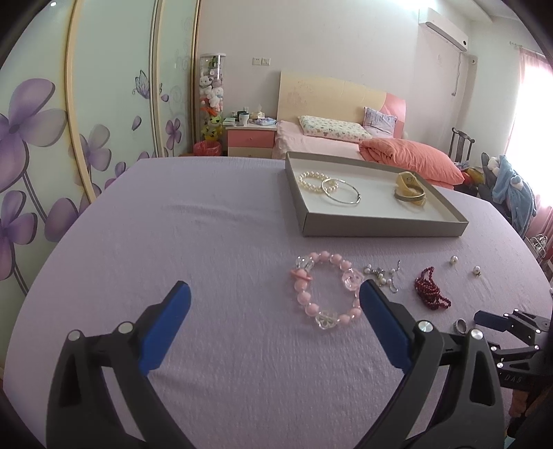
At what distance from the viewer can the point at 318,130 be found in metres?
1.678

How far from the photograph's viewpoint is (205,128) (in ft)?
6.144

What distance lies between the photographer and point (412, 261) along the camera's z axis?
23.8cm

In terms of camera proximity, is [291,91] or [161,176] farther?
[291,91]

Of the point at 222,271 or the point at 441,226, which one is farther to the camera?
the point at 441,226

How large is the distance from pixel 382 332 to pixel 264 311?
0.380 feet

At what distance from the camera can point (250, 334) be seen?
0.515 ft

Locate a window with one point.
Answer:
(539, 103)

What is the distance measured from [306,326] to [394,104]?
2608 mm

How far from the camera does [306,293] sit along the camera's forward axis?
0.604 feet

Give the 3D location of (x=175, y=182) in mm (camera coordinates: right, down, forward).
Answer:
(-174, -74, 336)

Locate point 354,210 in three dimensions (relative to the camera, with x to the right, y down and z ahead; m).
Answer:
(0.122, -0.023, 0.314)

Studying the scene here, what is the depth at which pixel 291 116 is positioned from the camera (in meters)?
1.965

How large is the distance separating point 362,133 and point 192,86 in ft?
5.634

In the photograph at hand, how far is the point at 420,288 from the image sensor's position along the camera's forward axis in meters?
0.193

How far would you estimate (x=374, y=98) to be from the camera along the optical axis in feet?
6.040

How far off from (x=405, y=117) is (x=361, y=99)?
630 millimetres

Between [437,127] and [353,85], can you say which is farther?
[437,127]
